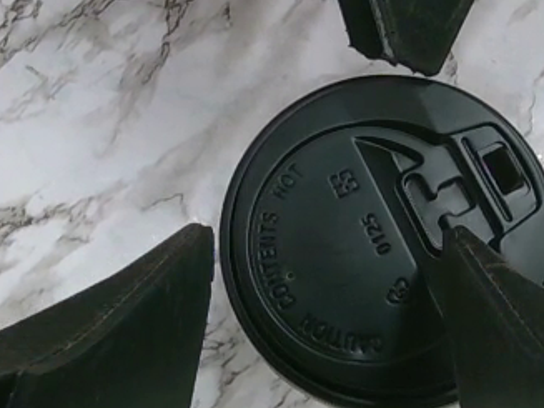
Input: teleop check: sideways distance from claw to the black lid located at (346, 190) (cm)?
Output: 0.5 cm right
Input: Along the tool's pointing axis, how far past the tip is the black lid (cm)?
Output: 1.4 cm
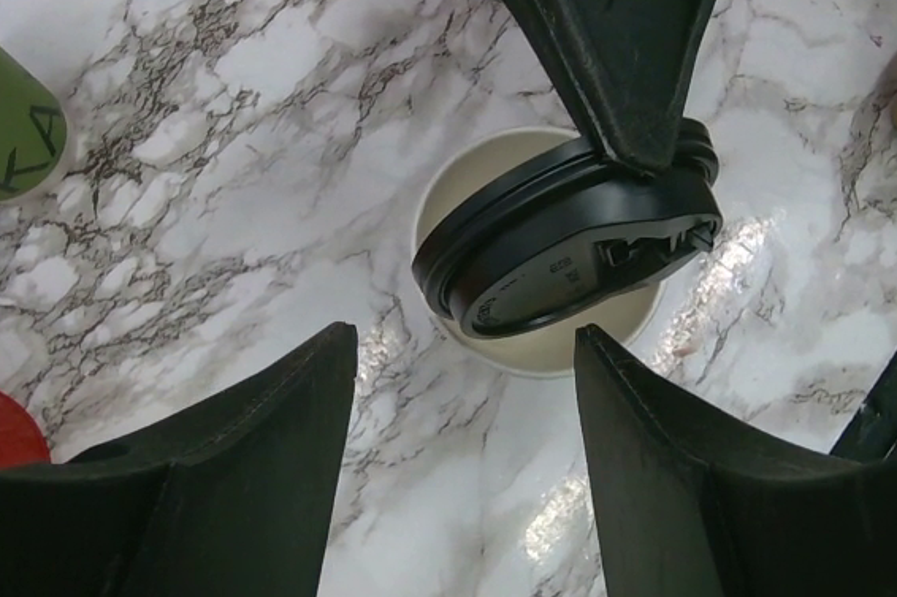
Input: teleop check: sideways distance from claw to the olive-green cup (cm)?
Output: 19.8 cm left
Input: Along the tool's pointing axis, how far past the tip is the olive-green cup (cm)?
Output: 13.6 cm
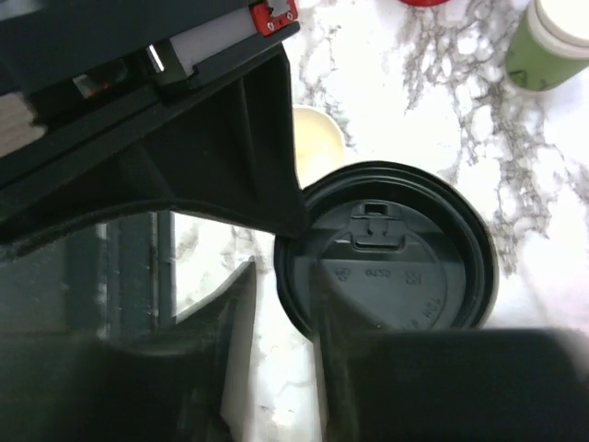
Input: teleop check: sideways distance from claw to the olive-green cup (cm)?
Output: 21.3 cm right
Input: Along the tool's pointing axis, how far past the tip is the olive-green cup (cm)?
Output: 21.3 cm
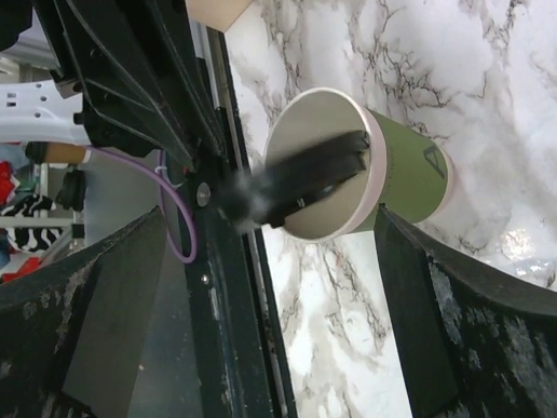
Input: teleop check: sideways distance from claw to the olive-green cup (cm)?
Output: 7.3 cm right
Input: Along the tool's pointing axis, how far past the tip is the olive-green cup (cm)?
Output: 6.3 cm
